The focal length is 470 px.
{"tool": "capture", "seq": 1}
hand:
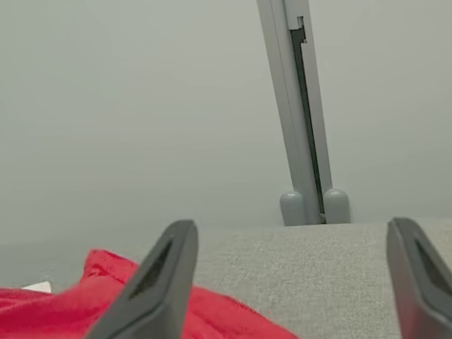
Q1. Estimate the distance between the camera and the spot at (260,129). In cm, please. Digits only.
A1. 69.7

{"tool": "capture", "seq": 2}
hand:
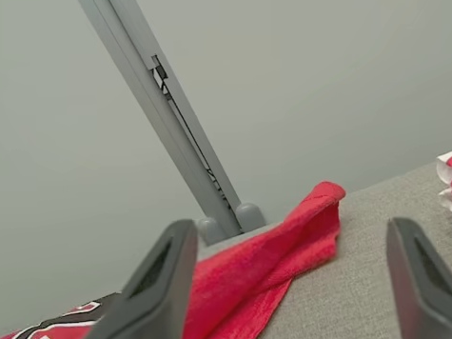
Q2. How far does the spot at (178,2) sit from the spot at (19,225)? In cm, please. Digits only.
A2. 43.4

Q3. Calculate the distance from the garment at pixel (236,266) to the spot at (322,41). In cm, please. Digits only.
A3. 40.7

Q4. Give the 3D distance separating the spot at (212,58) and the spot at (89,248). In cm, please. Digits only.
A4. 37.6

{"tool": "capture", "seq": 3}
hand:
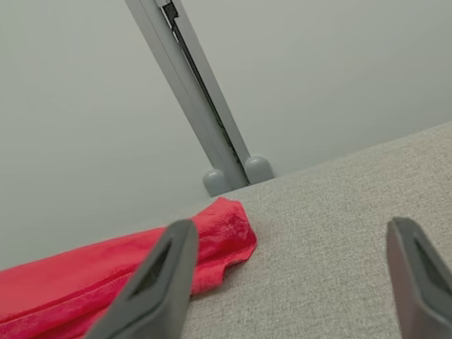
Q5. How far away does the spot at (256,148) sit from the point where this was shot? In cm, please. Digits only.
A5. 70.3

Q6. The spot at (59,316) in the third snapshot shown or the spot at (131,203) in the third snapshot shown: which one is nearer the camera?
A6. spot at (59,316) in the third snapshot shown

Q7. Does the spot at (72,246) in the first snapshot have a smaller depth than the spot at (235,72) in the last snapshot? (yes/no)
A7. Yes.

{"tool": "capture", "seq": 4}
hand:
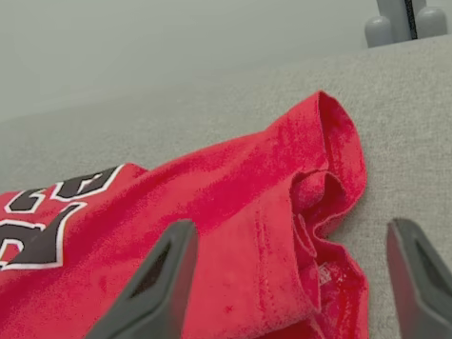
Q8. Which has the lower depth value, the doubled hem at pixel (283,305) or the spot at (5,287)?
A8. doubled hem at pixel (283,305)

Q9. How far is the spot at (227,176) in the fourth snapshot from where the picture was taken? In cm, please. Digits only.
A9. 22.9

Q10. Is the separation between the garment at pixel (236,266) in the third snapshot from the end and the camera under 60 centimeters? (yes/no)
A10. Yes.

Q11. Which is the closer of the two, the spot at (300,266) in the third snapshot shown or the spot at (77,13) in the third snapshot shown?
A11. spot at (300,266) in the third snapshot shown

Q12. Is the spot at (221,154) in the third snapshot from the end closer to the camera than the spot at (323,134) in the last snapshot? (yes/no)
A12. No.

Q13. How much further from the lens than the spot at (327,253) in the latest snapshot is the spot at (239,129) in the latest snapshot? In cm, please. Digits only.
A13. 13.8

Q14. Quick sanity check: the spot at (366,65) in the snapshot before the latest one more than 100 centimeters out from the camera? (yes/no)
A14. No.

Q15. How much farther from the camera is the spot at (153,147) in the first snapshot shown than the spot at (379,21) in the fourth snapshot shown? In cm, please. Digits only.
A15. 14.3

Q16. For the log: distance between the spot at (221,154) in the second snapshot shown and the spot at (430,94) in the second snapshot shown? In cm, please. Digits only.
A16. 31.4

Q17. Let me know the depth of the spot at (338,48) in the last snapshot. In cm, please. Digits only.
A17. 67.7

